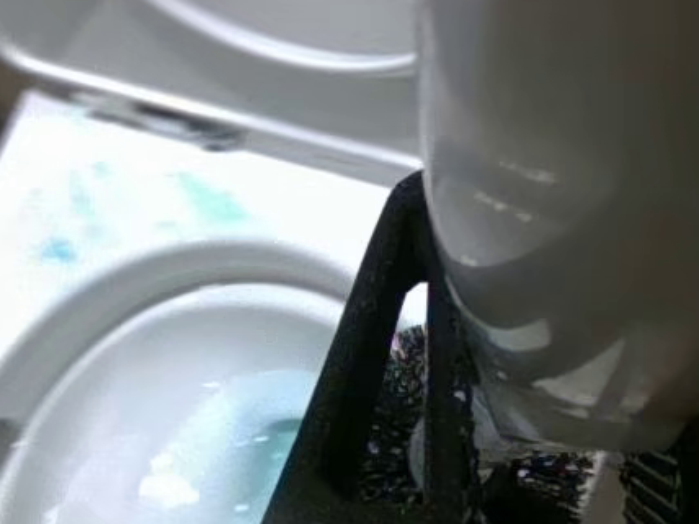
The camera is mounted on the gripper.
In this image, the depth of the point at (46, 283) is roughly 617mm.
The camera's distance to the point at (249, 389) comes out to 733mm.
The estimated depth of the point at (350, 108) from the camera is 536mm.
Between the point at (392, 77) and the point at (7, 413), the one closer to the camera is the point at (392, 77).
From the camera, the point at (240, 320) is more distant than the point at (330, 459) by 597mm.
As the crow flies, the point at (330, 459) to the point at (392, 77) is 414mm.
